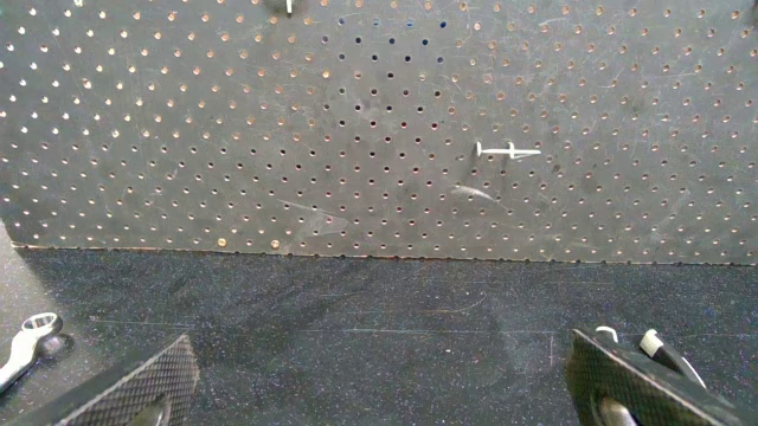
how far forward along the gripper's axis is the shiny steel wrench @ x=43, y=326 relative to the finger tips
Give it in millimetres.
134

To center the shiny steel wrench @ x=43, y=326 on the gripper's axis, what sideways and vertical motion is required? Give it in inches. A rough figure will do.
left by 10, then down by 5

